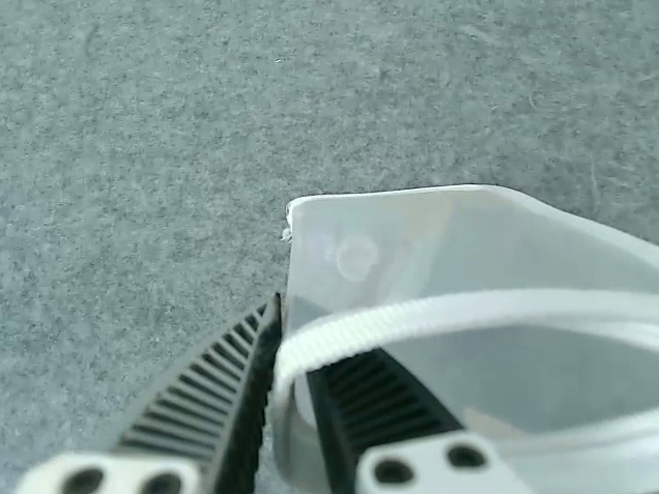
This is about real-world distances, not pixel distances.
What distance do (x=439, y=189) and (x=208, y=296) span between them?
15.2cm

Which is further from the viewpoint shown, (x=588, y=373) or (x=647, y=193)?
(x=647, y=193)

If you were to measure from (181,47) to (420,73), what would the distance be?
0.171 metres

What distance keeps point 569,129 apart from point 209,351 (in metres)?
0.276

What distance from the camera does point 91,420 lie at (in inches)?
10.40

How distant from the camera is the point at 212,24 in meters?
0.345

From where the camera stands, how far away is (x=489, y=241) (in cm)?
23.1

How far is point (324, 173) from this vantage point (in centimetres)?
29.5

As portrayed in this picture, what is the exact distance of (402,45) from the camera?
1.049ft

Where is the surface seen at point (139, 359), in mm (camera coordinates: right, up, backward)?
(-110, -66, -272)

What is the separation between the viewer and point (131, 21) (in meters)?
0.355

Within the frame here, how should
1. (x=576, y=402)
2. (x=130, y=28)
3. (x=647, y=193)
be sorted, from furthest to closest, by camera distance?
(x=130, y=28)
(x=647, y=193)
(x=576, y=402)

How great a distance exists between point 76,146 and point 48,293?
4.06 inches

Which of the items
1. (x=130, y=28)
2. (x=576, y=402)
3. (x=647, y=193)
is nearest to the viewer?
(x=576, y=402)

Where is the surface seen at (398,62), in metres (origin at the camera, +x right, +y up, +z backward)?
(0.046, 0.123, -0.315)

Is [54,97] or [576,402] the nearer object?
[576,402]

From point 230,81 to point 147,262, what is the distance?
0.448 ft

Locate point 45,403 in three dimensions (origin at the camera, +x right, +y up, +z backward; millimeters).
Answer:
(-165, -91, -271)

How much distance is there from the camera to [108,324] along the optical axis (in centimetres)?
28.1

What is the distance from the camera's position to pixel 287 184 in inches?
11.66

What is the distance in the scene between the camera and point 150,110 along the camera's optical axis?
32.7cm

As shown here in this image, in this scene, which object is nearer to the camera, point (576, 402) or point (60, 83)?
point (576, 402)

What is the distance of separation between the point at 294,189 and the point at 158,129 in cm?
10.7
